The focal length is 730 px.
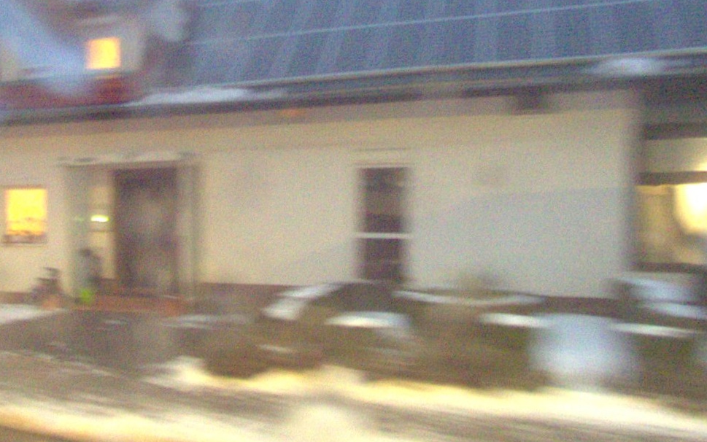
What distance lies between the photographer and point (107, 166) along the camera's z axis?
13239 mm

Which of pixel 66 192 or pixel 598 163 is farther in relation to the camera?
pixel 66 192

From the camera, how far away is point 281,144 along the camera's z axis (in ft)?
42.0

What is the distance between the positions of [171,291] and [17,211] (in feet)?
15.3

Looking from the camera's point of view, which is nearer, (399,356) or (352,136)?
(399,356)

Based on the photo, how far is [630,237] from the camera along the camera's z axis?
1184 cm

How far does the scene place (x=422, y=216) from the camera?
40.8 ft

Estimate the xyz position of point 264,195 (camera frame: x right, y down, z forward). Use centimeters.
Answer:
(-157, -45, 1284)

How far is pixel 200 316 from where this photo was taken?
11669mm

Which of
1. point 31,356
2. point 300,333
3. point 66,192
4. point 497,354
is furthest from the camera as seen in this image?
point 66,192

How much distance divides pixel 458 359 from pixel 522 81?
6419 mm

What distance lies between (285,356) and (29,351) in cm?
390

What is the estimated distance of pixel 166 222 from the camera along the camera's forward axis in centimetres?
1337

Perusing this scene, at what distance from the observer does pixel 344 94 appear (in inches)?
464

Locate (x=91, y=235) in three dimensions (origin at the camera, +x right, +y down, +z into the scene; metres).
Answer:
(-5.01, 0.27, 13.40)

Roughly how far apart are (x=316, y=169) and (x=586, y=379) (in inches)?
273

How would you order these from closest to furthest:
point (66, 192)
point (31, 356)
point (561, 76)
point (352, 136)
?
point (31, 356)
point (561, 76)
point (352, 136)
point (66, 192)

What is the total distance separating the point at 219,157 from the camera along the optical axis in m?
13.0

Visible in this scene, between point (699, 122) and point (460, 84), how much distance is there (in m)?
3.30

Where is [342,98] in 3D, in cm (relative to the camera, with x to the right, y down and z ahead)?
(-20, -191, 1204)

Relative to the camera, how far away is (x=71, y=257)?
12823 millimetres

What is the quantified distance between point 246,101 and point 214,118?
114 cm

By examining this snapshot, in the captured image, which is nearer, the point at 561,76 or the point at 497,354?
the point at 497,354
